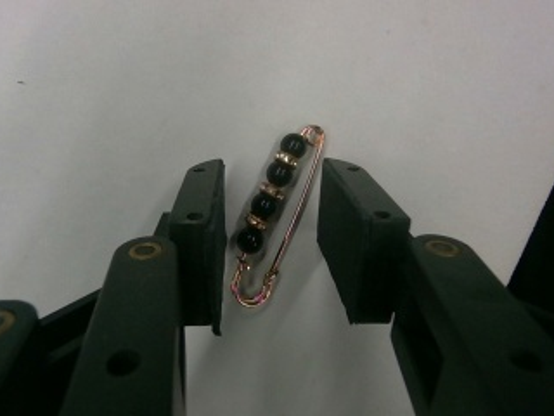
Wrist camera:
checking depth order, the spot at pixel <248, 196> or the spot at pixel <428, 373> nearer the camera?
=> spot at pixel <428, 373>
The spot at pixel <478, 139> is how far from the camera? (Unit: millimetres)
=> 122
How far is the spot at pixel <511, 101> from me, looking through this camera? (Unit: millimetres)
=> 123
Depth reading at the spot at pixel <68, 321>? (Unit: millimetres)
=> 66
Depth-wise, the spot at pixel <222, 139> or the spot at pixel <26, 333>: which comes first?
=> spot at pixel <26, 333>
